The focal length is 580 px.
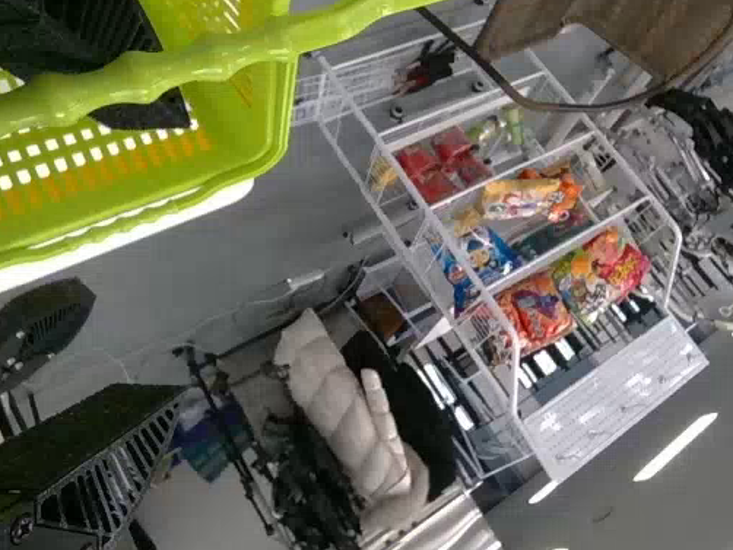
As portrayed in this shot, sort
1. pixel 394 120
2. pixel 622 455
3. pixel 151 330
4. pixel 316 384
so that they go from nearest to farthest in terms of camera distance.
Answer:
pixel 394 120
pixel 151 330
pixel 316 384
pixel 622 455

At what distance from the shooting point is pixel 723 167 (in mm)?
3659

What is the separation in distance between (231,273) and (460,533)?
2.273 metres

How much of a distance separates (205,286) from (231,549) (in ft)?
7.404

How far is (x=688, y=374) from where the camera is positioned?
1.805 metres

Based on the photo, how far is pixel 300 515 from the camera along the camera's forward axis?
310.1 cm

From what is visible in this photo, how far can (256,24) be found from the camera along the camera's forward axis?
343 mm

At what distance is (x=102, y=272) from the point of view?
2288 millimetres

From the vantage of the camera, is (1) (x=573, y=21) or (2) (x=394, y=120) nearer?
(1) (x=573, y=21)

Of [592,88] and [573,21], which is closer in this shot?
[573,21]

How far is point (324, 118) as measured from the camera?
2.001 m

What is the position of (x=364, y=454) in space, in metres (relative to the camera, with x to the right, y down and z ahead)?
(-0.010, 1.033, 3.340)

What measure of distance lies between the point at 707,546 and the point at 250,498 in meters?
3.108

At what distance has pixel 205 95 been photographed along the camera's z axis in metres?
0.439

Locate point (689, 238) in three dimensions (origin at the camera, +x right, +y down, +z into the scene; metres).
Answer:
(1.879, -0.212, 3.253)

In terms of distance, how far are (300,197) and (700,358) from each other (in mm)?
1733

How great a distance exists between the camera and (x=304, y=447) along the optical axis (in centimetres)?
323.3

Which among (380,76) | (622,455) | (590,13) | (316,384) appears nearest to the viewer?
(590,13)

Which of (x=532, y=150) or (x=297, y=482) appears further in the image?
(x=297, y=482)

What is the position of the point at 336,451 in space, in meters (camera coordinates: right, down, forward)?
(-0.175, 1.048, 3.449)

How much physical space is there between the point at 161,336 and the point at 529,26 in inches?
93.10

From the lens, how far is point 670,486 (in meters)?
5.170

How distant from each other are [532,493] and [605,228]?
7.107 metres
